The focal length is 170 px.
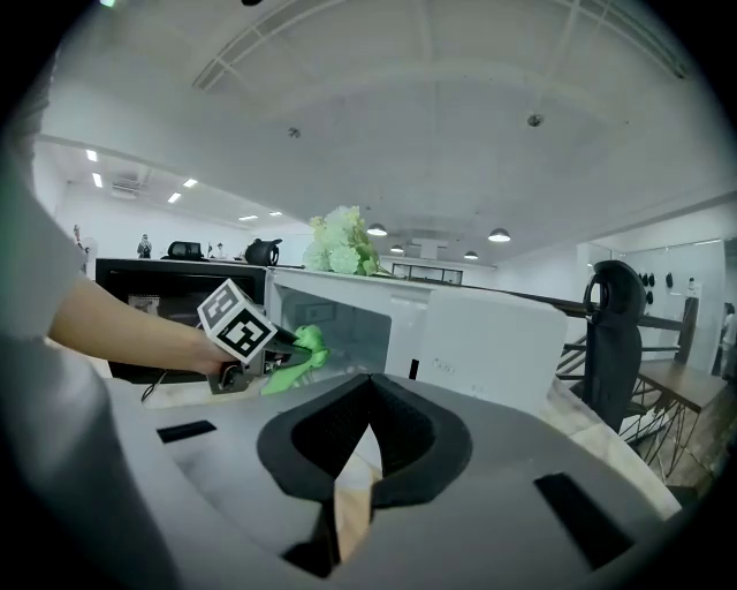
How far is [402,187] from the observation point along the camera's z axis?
3.599 m

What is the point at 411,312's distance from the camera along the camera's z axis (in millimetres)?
147

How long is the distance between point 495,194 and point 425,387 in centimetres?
461.2

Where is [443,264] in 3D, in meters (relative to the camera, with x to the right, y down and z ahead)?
(3.056, -1.053, 6.842)

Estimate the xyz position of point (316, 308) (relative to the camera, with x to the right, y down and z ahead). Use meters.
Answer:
(-0.147, 0.050, 0.458)

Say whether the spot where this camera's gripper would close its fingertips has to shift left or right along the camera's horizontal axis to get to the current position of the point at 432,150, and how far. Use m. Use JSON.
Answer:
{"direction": "right", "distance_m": 1.110}

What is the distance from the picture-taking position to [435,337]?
10.2 cm

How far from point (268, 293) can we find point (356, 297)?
0.247m

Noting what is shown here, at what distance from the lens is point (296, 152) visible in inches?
95.74

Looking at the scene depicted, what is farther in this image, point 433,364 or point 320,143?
point 320,143

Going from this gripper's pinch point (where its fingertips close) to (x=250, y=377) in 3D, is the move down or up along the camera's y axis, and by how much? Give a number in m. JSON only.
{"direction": "down", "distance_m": 0.079}

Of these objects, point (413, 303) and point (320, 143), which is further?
point (320, 143)

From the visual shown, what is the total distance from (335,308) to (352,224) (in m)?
0.303

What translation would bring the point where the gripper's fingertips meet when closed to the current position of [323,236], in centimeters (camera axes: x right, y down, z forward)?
(-6.8, -13.8, 15.9)

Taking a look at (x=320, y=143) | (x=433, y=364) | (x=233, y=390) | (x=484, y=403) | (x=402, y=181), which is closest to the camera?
(x=484, y=403)

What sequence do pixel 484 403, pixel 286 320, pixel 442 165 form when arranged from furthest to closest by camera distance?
pixel 442 165, pixel 286 320, pixel 484 403

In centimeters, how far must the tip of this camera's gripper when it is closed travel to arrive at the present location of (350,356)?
36.8

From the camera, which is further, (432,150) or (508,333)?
(432,150)

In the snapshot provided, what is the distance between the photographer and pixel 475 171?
270.4cm

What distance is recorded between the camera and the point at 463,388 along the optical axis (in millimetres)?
89

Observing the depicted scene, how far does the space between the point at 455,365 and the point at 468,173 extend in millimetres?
4084

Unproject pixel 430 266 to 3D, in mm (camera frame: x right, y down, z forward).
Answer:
(2484, -957, 6949)

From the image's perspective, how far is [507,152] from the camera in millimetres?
2024

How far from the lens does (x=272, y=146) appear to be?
214.7cm

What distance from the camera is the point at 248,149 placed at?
2000 millimetres

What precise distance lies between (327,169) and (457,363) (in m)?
3.980

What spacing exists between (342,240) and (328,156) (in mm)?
3531
